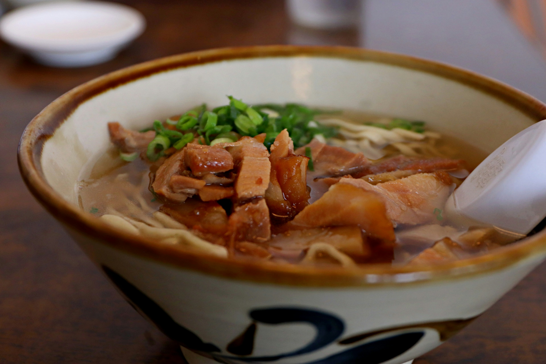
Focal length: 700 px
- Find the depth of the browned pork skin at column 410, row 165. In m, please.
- About 0.254 metres from the camera.
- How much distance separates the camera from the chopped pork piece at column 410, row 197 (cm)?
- Maybe 23.0 centimetres.
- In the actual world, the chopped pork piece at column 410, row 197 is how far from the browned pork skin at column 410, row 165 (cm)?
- It's about 2.7 centimetres.
